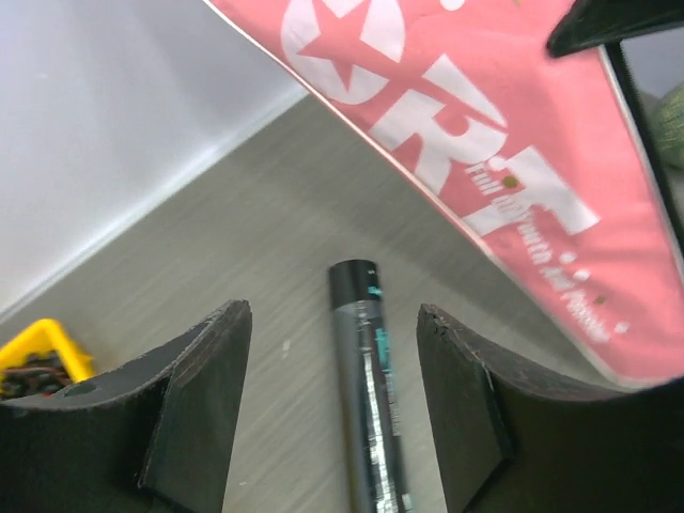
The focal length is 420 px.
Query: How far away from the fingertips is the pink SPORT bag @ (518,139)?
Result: Looks like 22.0 centimetres.
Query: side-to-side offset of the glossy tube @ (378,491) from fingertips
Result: 3.8 centimetres right to line up with the glossy tube @ (378,491).
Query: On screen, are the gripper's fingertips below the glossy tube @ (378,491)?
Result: No.
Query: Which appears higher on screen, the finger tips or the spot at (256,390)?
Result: In the picture, the finger tips appear higher than the spot at (256,390).
